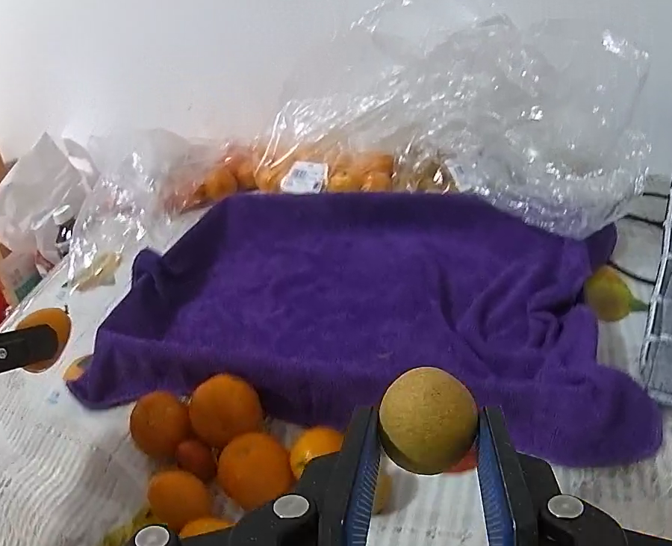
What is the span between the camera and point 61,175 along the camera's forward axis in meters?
0.62

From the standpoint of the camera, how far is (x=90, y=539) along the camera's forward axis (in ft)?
0.69

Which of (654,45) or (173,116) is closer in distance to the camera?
(654,45)

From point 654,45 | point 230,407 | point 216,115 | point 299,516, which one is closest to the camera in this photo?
point 299,516

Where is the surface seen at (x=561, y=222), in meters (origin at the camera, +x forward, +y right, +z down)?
(0.312, 0.166, -0.040)

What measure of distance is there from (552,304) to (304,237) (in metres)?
0.23

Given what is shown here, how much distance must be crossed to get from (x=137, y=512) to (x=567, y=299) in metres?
0.29

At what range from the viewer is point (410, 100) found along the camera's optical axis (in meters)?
0.46

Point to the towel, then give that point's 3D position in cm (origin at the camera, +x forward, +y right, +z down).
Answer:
[360,302], at (33.3, 1.7, 2.2)

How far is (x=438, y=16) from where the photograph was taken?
1.503ft

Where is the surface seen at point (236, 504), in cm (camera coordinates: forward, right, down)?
(22.1, -5.8, 12.1)

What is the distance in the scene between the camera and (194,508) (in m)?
0.20

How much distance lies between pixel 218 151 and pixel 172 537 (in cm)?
53.5

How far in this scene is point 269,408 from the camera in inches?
10.40

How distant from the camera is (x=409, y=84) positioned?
463 millimetres

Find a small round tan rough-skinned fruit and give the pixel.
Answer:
(428, 420)

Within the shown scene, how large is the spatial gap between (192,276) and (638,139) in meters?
0.39

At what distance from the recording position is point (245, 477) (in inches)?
8.19

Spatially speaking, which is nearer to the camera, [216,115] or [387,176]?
[387,176]
